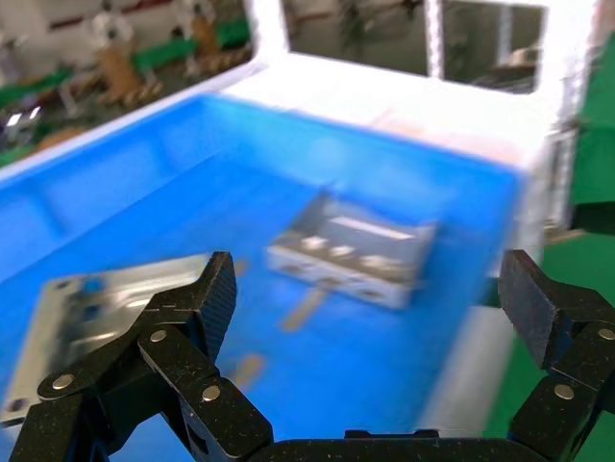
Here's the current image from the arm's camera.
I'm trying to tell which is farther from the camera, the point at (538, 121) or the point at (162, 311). the point at (538, 121)
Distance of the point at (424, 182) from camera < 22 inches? yes
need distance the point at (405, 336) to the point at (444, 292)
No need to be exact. 2 inches
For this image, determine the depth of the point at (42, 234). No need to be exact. 16 inches
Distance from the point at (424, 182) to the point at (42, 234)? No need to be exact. 14 inches
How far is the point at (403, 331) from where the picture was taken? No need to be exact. 12 inches
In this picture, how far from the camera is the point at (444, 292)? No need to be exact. 12 inches
